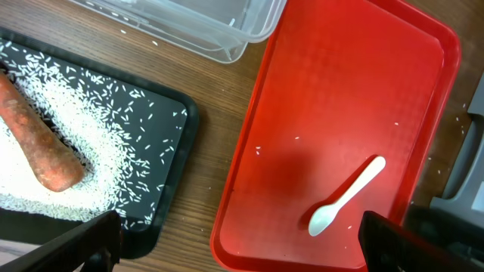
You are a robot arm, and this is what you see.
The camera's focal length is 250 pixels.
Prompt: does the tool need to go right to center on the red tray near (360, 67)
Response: Yes

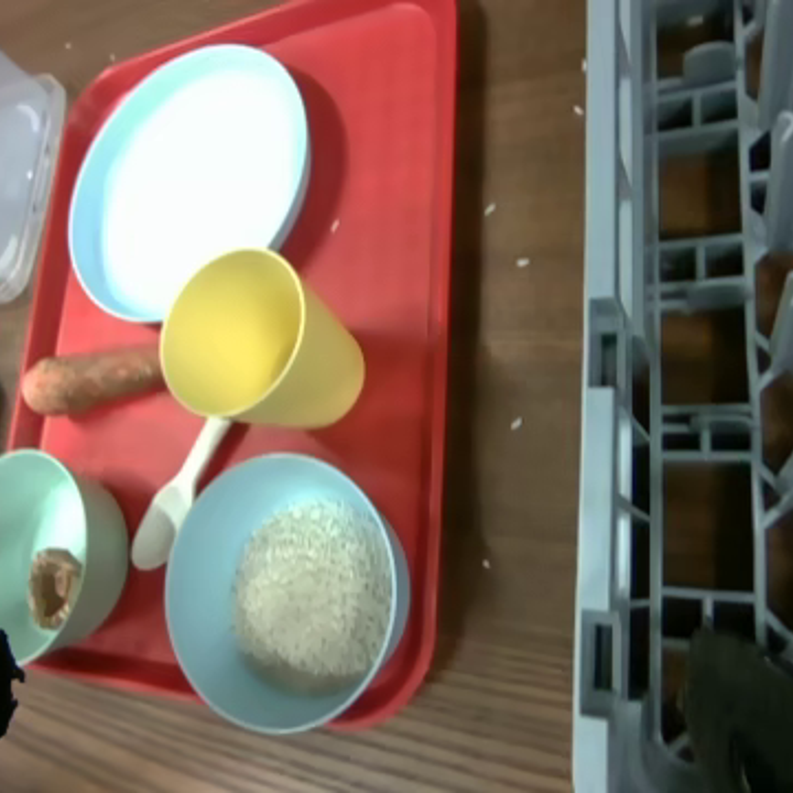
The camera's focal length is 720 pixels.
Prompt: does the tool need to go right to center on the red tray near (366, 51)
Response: Yes

